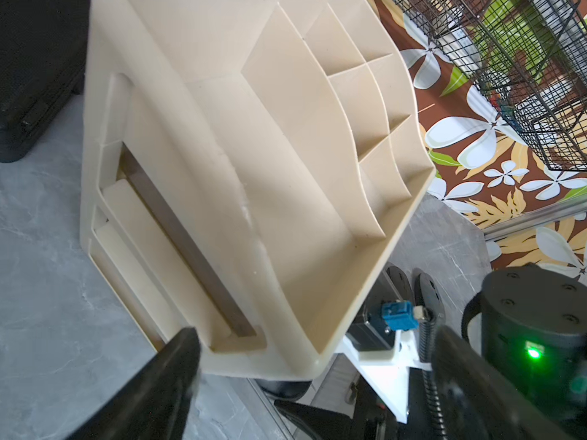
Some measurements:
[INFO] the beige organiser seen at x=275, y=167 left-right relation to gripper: left
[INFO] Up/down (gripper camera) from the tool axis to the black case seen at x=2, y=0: up
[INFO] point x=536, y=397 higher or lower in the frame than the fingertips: lower
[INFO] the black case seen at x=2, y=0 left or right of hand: left
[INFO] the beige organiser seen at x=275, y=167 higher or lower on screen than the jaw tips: higher
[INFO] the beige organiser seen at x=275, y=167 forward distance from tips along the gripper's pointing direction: 12 centimeters
